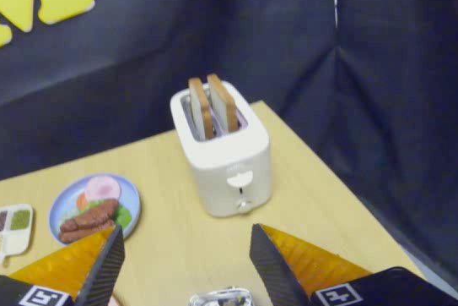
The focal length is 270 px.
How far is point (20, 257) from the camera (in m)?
0.386
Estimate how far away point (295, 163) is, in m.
0.512
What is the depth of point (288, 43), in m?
0.753
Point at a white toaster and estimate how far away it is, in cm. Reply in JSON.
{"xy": [229, 158], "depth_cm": 34.6}
